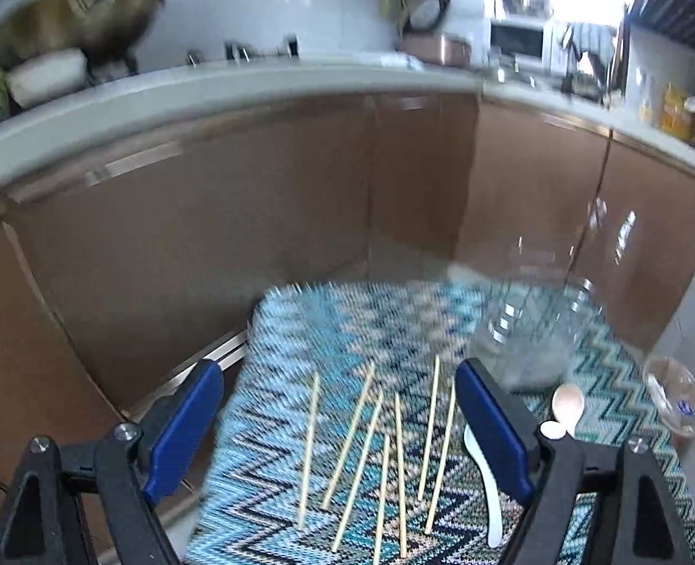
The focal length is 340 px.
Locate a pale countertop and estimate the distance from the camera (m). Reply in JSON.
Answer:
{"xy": [181, 92], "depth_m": 0.277}

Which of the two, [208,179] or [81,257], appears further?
[208,179]

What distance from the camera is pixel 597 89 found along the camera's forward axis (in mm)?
913

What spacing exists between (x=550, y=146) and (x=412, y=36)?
0.803 metres

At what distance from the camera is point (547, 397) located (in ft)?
1.192

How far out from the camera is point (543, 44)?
3.263 feet

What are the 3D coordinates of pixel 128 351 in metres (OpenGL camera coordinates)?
(-0.276, -0.090, -0.354)

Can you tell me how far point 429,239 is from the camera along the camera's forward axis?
996 millimetres

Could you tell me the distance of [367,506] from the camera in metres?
0.272

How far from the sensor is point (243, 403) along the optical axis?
1.204 ft

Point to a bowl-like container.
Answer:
(673, 402)

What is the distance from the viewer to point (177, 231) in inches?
13.91

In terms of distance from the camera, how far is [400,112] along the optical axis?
60.6cm

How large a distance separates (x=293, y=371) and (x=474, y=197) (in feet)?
3.148

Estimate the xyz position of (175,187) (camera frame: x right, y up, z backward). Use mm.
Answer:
(-191, 104, -327)

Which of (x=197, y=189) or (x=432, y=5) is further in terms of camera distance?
(x=432, y=5)

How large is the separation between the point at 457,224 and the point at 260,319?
0.901 m

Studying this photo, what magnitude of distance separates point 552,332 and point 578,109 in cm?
83.1
